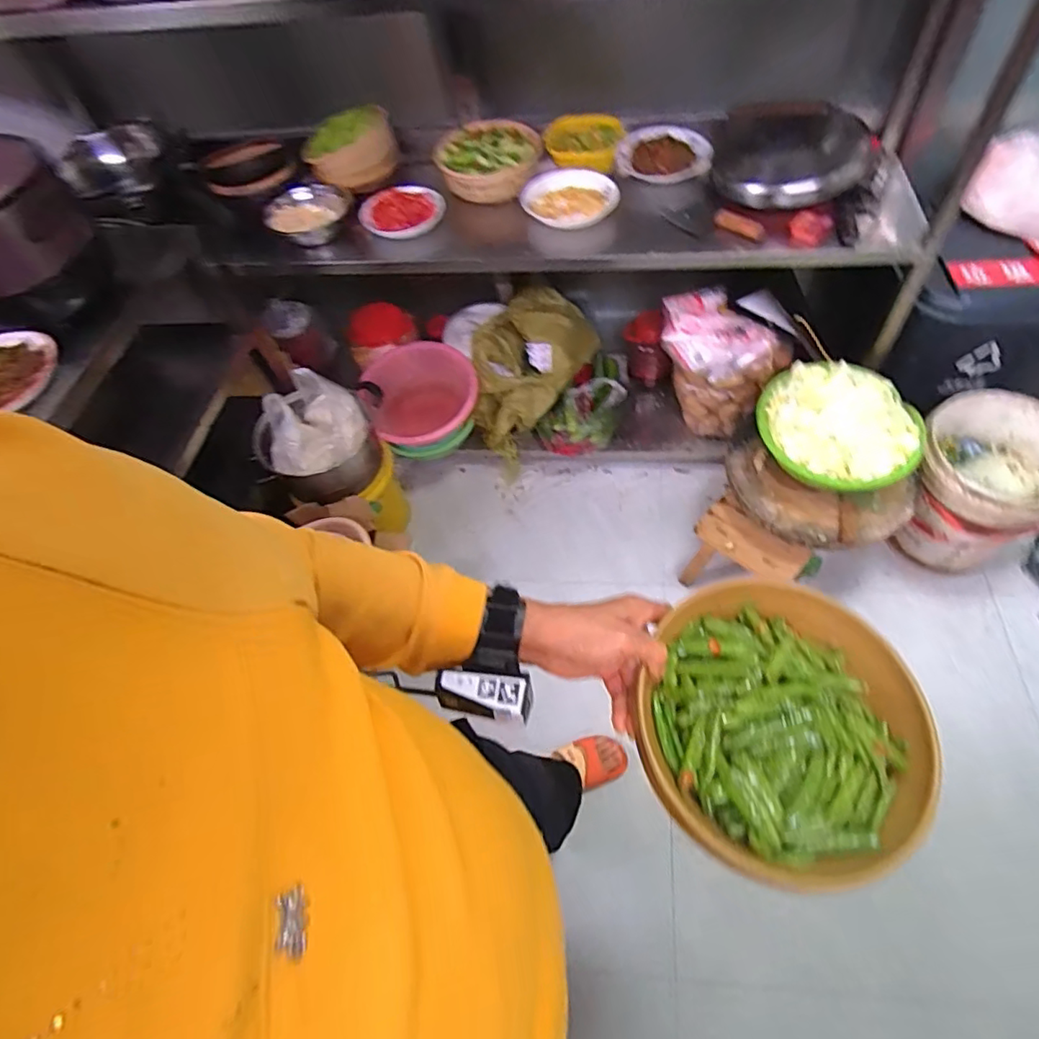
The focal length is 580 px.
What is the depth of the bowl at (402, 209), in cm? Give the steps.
Endpoints: (358, 212), (445, 211)
Actual span ≈ 18.9 cm
Span in the image = √((445 − 358)² + (212 − 211)²) = 87 px
Depth = focal length × actual span ÷ span in the image = 580 × 18.9 ÷ 87 = 126.0 cm
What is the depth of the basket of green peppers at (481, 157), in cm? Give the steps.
Endpoints: (433, 156), (543, 156)
Actual span ≈ 24.3 cm
Span in the image = 543 − 433 = 110 px
Depth = focal length × actual span ÷ span in the image = 580 × 24.3 ÷ 110 = 128.1 cm
